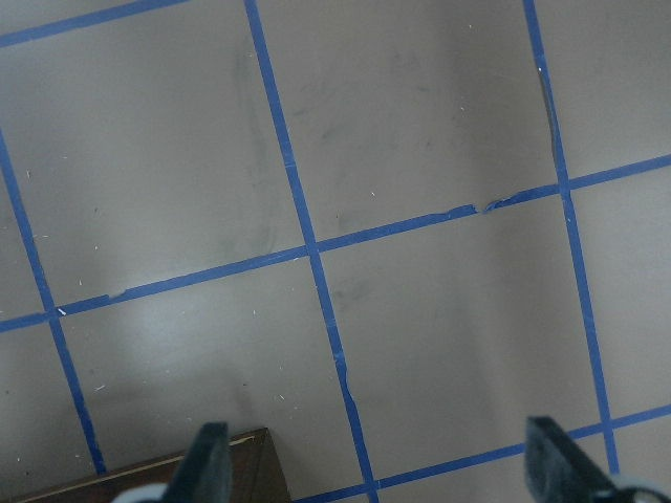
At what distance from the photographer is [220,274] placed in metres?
0.444

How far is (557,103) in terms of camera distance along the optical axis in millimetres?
438

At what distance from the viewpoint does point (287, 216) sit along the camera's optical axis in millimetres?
440

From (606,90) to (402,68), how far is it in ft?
0.613

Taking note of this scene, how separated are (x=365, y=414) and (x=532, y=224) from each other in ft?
0.779

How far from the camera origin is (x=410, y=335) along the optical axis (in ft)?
1.504

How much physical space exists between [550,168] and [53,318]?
1.554ft

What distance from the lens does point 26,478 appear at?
460 millimetres

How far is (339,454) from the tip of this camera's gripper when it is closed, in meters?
0.338

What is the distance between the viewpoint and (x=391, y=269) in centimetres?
45.0

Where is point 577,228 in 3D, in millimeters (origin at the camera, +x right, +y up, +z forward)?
(224, 23, 452)

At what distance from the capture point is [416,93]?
43.2 cm

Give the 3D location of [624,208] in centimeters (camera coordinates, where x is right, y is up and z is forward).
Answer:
(26.8, 4.2, 45.2)

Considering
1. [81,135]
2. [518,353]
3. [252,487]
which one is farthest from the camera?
[518,353]

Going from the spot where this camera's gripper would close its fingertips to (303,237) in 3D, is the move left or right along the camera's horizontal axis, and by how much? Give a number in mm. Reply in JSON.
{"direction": "left", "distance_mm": 42}

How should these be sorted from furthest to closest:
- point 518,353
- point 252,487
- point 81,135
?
point 518,353, point 81,135, point 252,487

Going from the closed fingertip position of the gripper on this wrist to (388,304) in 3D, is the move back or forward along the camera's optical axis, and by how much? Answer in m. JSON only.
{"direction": "forward", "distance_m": 0.293}

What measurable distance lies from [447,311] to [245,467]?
0.733 feet

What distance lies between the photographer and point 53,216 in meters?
0.432

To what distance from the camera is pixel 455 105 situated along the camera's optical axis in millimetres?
434

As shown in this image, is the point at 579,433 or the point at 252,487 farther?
the point at 579,433

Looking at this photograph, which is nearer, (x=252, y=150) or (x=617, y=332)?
(x=252, y=150)

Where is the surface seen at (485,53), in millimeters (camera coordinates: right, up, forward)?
(132, 177, 430)

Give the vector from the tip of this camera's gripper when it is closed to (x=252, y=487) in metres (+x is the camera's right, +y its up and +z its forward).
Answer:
(-0.076, -0.119, 0.207)

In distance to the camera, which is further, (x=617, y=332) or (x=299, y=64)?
(x=617, y=332)

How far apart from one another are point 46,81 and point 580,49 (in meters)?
0.468

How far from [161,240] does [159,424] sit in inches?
6.90
